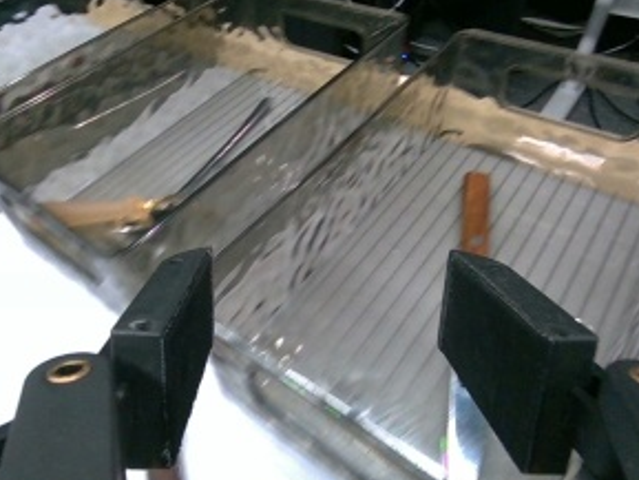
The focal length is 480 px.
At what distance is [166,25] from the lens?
1.222 feet

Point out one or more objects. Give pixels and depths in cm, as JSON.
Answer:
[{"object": "wooden-handled utensil", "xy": [474, 213], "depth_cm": 30.2}]

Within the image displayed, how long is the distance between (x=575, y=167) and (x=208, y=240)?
0.787ft

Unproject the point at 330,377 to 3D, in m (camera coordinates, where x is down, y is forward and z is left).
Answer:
(0.069, 0.240, -0.005)

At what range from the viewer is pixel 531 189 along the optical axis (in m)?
0.32

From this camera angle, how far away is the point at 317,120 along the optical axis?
28.7 cm

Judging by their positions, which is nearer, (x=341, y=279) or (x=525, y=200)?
(x=341, y=279)

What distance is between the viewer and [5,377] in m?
0.24

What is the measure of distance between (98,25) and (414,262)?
0.43 metres

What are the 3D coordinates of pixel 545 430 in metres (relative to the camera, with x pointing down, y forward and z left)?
(0.029, 0.075, -0.034)

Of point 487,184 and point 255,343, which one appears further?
point 487,184

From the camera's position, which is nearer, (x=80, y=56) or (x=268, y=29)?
(x=80, y=56)

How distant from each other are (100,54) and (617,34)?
1.81 m

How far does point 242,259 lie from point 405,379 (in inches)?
3.96

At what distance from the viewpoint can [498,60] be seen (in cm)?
31.7

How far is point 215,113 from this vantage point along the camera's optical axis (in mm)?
397

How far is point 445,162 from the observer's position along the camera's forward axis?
34.3 cm

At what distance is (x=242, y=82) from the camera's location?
16.87 inches
